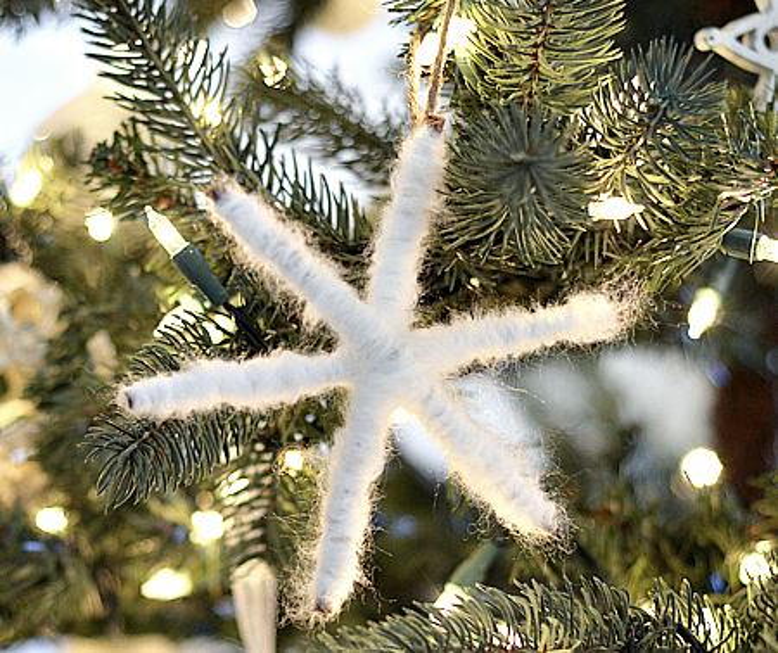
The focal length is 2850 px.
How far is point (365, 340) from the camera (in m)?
0.679
